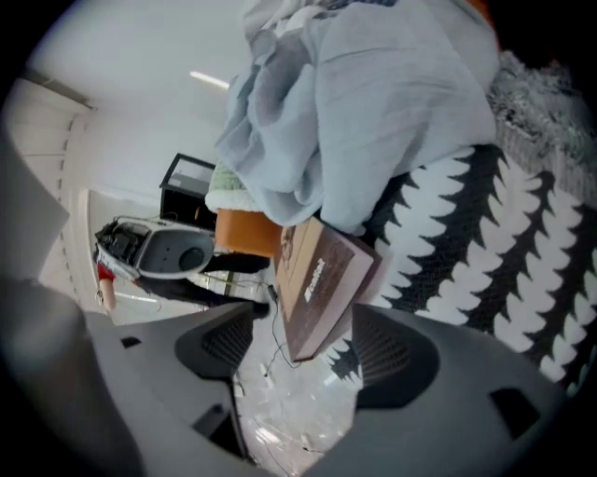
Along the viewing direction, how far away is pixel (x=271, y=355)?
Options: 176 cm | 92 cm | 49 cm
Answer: 92 cm
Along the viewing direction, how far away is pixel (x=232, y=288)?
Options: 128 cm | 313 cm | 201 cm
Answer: 201 cm
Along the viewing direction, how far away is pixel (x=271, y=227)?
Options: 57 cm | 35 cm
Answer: 35 cm
